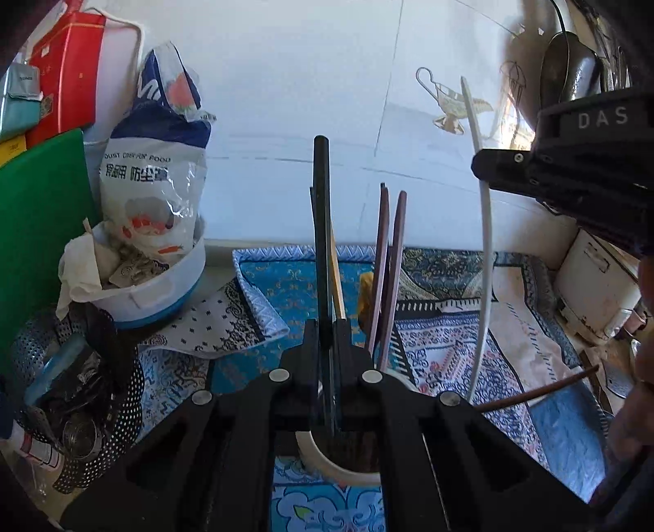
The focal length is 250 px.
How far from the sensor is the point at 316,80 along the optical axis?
24.1 centimetres

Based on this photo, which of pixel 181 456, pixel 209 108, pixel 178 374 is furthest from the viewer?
pixel 209 108

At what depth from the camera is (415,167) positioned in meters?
0.318

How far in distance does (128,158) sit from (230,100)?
0.141m

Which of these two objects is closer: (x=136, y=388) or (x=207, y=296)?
(x=136, y=388)

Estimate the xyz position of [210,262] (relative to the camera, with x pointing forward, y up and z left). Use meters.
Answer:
(0.357, 0.001, 0.180)

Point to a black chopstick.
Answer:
(322, 229)

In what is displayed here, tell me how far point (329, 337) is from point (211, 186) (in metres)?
0.289

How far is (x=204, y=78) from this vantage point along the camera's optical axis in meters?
0.218

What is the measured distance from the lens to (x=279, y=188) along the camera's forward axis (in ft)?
1.057

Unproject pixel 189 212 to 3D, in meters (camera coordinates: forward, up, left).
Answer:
(0.225, 0.053, 0.141)

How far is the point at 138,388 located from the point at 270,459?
19.4 cm

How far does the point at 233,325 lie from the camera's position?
0.932 ft

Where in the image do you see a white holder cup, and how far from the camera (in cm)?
[327,465], 11.2 cm

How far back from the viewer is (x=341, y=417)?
0.224 feet

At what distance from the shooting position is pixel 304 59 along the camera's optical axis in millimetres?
222

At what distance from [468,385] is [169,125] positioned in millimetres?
433

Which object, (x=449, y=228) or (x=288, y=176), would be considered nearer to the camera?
(x=288, y=176)

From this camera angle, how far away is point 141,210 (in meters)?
0.195
